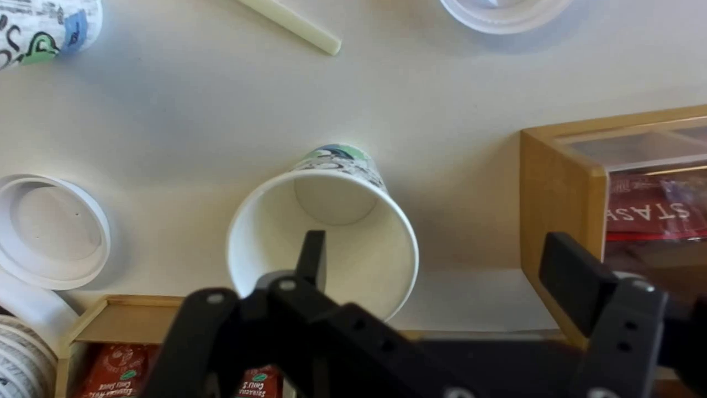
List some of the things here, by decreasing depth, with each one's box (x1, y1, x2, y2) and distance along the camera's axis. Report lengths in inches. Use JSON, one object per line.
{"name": "white plastic lid", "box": [0, 175, 110, 290], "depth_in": 12.3}
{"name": "wooden condiment box", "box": [55, 295, 182, 398], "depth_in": 12.3}
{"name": "red sauce packet", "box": [75, 344, 156, 398], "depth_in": 11.2}
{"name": "wooden condiment box", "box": [520, 106, 707, 345], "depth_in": 8.3}
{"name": "white paper cup", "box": [0, 0, 103, 70], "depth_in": 7.8}

